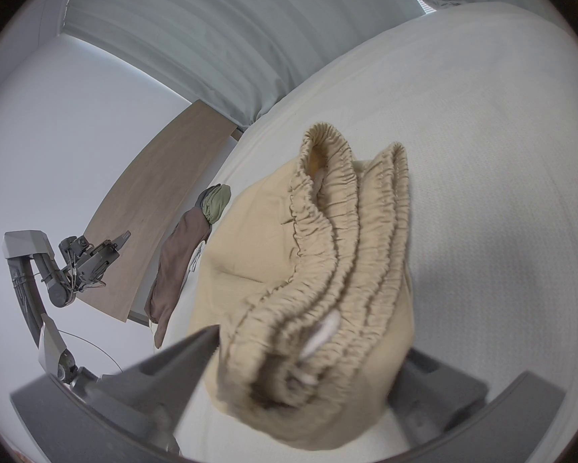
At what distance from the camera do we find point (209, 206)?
1.495ft

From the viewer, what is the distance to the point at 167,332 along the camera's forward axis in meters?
0.334

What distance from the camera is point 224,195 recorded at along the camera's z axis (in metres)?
0.454

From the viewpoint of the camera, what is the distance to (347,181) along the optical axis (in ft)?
0.334

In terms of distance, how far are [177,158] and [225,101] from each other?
581 millimetres

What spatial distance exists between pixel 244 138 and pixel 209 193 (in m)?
0.738

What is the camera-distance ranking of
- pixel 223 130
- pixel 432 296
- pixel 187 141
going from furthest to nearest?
pixel 223 130 > pixel 187 141 > pixel 432 296

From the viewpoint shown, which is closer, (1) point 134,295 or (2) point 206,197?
(2) point 206,197

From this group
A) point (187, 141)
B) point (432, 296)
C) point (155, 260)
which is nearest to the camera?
point (432, 296)

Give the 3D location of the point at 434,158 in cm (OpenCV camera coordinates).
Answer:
(9.7, -5.0, 9.1)

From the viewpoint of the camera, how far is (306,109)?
383 mm

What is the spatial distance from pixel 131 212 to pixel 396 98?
1104 millimetres

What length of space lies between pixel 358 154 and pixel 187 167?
111.5 cm

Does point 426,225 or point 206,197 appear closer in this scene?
point 426,225

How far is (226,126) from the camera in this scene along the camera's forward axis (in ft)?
3.888

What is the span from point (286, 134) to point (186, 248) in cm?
38.3

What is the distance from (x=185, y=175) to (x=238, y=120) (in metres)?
0.634

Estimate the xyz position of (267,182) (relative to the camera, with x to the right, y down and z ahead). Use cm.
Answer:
(-2.3, -5.3, 18.4)

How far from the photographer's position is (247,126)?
1232 millimetres

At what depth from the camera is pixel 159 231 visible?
799 mm

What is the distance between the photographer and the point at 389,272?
81mm

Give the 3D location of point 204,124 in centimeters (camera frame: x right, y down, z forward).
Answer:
(-60.5, -77.3, 106.7)

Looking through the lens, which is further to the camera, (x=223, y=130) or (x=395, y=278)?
(x=223, y=130)
